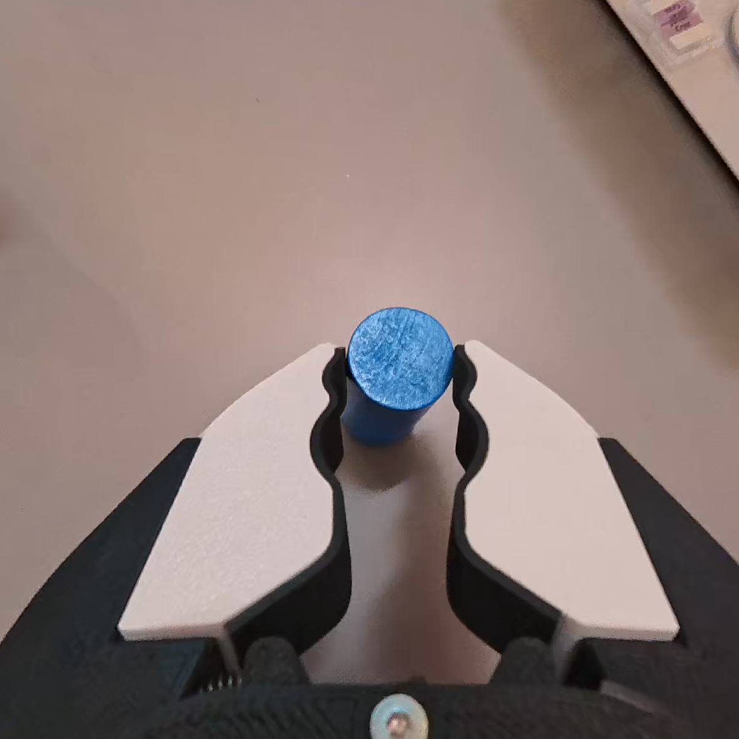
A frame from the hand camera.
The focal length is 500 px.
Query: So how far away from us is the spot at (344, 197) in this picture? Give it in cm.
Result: 22.0
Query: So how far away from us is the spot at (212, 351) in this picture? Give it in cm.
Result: 19.7
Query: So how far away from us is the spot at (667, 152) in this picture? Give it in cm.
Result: 23.7
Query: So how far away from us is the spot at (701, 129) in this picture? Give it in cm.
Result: 24.2
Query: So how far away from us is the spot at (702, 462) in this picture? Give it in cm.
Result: 19.2
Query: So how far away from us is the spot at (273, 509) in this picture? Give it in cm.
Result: 7.9
